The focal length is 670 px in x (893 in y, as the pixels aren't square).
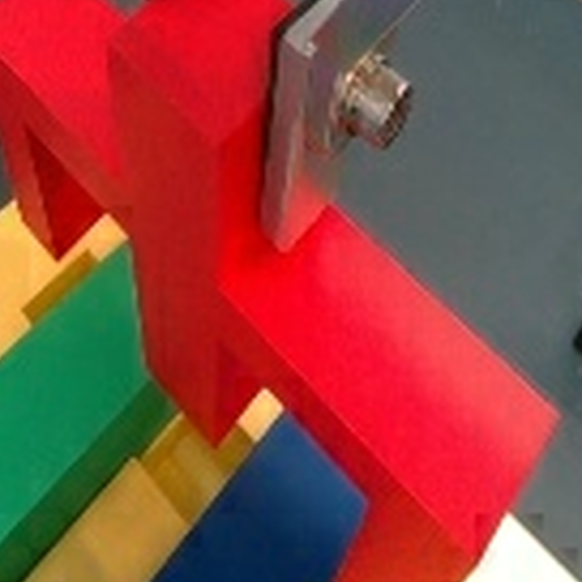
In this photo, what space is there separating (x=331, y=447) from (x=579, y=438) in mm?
224

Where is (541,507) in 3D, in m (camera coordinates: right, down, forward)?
(0.106, 0.070, 0.307)

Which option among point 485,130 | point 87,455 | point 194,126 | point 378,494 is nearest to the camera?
point 194,126

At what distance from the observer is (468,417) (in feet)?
0.442

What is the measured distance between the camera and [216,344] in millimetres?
154

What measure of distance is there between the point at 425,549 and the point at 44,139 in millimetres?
118

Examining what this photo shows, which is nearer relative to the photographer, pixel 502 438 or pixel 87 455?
pixel 502 438

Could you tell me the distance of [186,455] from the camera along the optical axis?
0.827 ft

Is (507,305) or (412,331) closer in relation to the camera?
(412,331)

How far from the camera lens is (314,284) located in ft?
0.469

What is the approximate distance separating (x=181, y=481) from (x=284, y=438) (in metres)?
0.061

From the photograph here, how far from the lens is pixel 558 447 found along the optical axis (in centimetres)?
32.2

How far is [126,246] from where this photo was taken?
0.752 feet

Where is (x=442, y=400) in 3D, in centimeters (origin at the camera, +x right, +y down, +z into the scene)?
(2.9, 1.6, 13.6)

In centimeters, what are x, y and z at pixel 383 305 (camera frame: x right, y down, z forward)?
(1.8, 0.2, 14.3)

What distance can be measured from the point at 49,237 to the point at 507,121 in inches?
12.04

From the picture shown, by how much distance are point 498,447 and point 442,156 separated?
282 millimetres

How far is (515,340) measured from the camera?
34.6 cm

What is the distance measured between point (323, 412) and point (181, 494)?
127mm

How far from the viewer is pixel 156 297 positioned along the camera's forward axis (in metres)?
0.163

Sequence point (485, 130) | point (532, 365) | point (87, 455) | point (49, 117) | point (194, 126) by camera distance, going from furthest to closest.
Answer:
1. point (485, 130)
2. point (532, 365)
3. point (87, 455)
4. point (49, 117)
5. point (194, 126)

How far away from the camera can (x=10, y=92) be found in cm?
16.9
